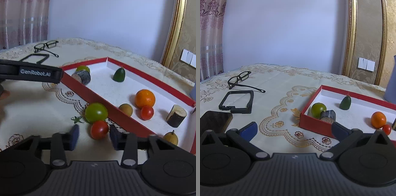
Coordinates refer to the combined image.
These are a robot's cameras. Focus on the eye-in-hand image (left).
Which one is closer up, the green tomato at pixel (96,112) or the tablecloth at pixel (34,103)?
=> the green tomato
If I'm looking through this camera, how far away is the red box at pixel (95,97)?
=> roughly 8.0in
What's the dark green pointed fruit at pixel (119,75)'s width?
=> roughly 1.1in
Need depth of the dark log-like cylinder at pixel (176,116) from the camera.
=> roughly 7.4in
